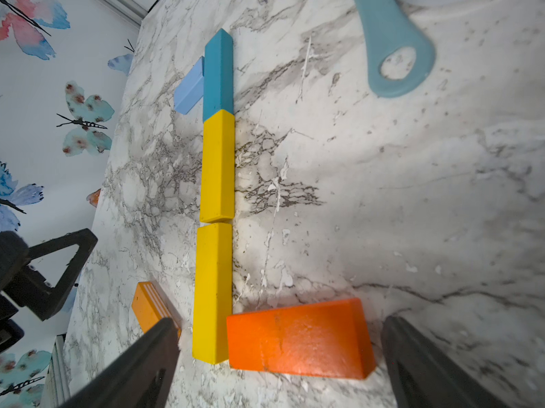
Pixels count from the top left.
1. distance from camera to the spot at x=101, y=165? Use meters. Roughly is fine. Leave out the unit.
0.56
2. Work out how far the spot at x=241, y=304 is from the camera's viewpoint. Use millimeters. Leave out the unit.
167
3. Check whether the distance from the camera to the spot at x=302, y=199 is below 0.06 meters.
no
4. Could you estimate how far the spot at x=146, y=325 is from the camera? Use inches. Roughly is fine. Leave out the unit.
9
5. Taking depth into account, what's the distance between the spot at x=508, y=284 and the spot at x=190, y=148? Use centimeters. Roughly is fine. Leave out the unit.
26
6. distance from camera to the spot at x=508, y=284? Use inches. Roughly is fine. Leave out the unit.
3
